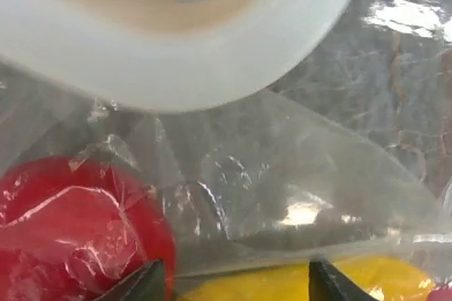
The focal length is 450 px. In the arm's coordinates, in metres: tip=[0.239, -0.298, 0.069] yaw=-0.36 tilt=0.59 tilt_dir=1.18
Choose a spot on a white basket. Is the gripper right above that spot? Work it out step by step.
White basket: at (189, 32)
Going straight down, the gripper lands at: (234, 219)
Offset right in the image: about -0.009 m
Offset up in the image: about 0.068 m
Image right, in the arm's axes = (cos(yaw), sin(yaw)) = (cos(-0.36), sin(-0.36)) = (0.936, -0.352)
Image up, in the arm's axes = (-sin(yaw), cos(yaw)) = (0.352, 0.936)
Move = offset right * image right + offset up * image up = -0.009 * (0.936, -0.352) + 0.068 * (0.352, 0.936) = (0.016, 0.067) m
New position = tip + move = (0.239, -0.298) + (0.016, 0.067) = (0.255, -0.231) m
Length of the move = sqrt(0.016^2 + 0.067^2) = 0.069 m
Lined up (within 0.02 m)? 0.069 >= 0.02, so no
